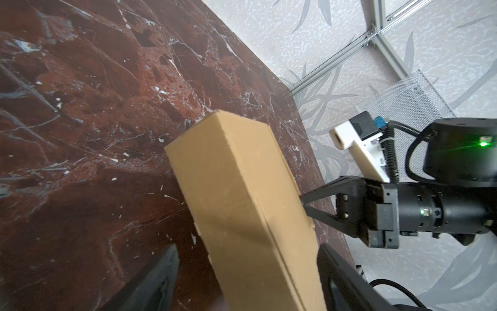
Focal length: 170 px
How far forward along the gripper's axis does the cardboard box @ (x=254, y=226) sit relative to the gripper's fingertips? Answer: 0.016 meters
